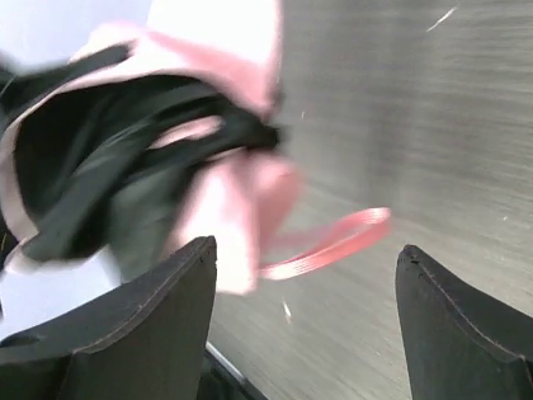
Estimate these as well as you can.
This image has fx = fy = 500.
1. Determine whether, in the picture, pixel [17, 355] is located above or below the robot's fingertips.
below
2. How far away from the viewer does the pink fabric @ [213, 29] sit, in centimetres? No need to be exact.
26 cm
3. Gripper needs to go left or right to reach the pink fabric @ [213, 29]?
left
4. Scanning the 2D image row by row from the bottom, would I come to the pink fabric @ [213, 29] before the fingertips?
no
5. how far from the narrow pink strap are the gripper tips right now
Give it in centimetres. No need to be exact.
9 cm
